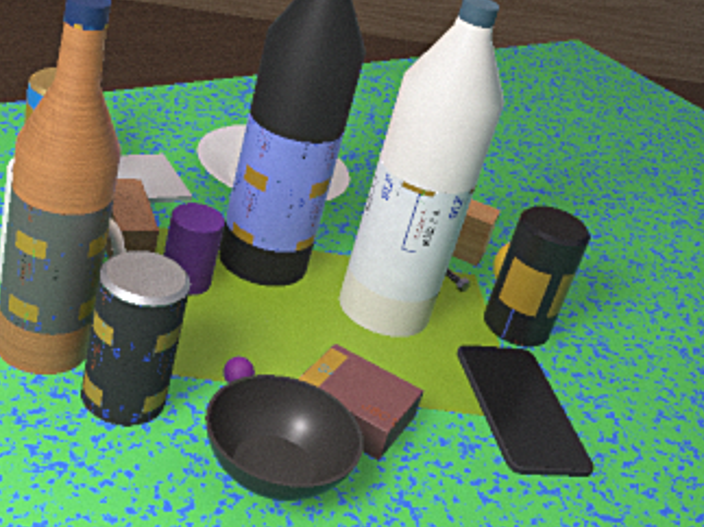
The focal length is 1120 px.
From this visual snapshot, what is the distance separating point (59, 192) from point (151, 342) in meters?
0.13

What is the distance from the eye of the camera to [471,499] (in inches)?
34.82

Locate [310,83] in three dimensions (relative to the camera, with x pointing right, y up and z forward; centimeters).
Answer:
(-3.5, 15.2, 94.5)

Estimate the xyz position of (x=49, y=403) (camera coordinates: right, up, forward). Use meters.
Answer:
(-0.231, -0.107, 0.852)

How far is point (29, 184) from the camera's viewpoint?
79.0 centimetres

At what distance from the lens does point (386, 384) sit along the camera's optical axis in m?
0.93

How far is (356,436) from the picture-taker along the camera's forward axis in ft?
2.79

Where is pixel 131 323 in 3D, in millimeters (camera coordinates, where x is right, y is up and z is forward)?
(-157, -43, 796)

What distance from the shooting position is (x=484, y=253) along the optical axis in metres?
1.21

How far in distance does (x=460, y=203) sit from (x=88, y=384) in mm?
352

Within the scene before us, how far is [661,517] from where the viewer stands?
3.034 ft

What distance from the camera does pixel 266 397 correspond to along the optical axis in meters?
0.88

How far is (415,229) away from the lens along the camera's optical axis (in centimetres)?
97.8

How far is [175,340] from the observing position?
0.83 m
